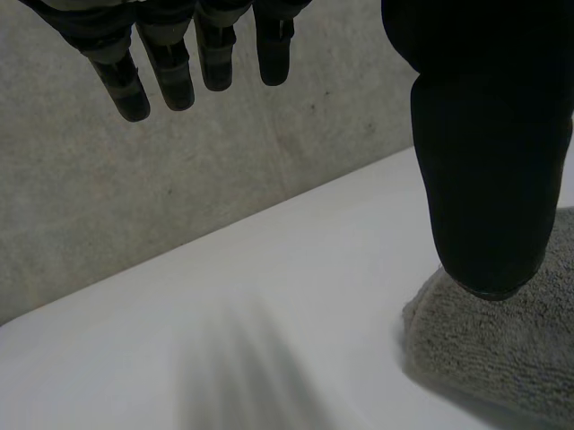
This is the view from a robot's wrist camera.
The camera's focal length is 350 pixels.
Between point (160, 375) and point (188, 219), which is further from where the shot was taken? Answer in a sentence. Of point (188, 219) and point (160, 375), the more distant from the viewpoint is point (188, 219).
In the actual world, point (129, 150) is how far from point (366, 140) (cm)? Answer in a sentence. Measured point to point, point (129, 150) and point (366, 140) are 45.4 cm apart.
Point (160, 375) and point (387, 176): distance (cm)? Answer in a sentence. The real-world distance between point (160, 375) and point (387, 176) is approximately 49.6 cm.
Estimate depth: point (129, 150). In cm, please. Answer in a sentence. Seen from the camera, point (129, 150) lies at a depth of 57.8 cm.
Range to point (366, 140) (cm)? Answer in a sentence. The scene depth at point (366, 140) is 73.2 cm.
Say the depth of point (249, 197). In cm, please. Answer in a sentence. The camera sees point (249, 197) at a depth of 67.2 cm.
how far point (188, 219) from point (249, 197)
In cm, please. Answer in a sentence. distance from point (188, 219) to point (249, 197) is roughly 11.9 cm
